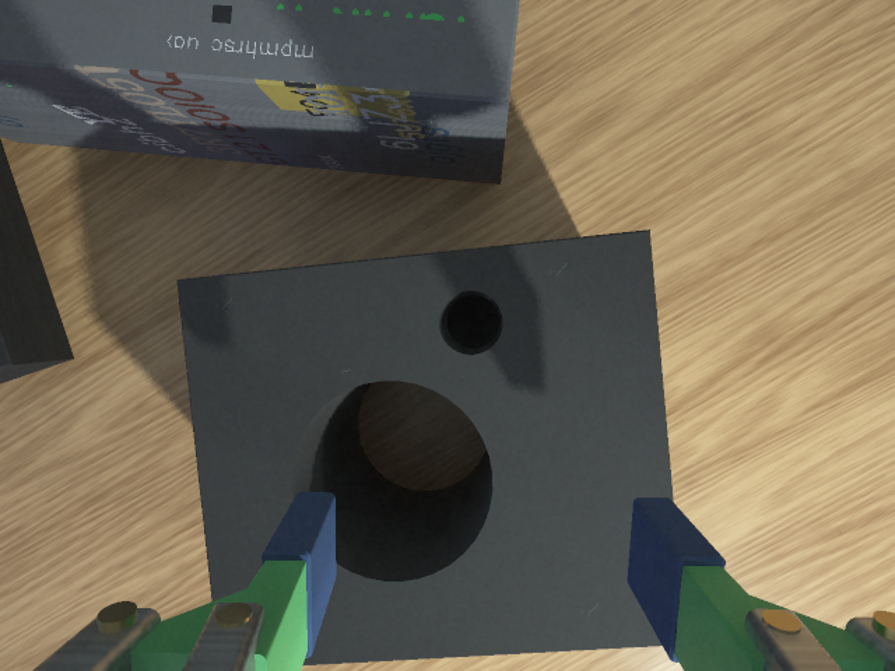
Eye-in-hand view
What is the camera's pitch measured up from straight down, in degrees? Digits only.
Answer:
4
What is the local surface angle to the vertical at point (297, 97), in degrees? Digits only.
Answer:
0
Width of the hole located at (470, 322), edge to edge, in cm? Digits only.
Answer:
1.6
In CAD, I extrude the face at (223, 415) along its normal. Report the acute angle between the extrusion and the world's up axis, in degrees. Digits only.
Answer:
0
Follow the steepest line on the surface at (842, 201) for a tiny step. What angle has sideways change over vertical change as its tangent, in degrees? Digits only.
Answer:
90
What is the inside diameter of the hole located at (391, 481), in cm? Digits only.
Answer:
5.2
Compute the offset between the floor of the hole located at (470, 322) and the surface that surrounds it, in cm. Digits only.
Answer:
3.1
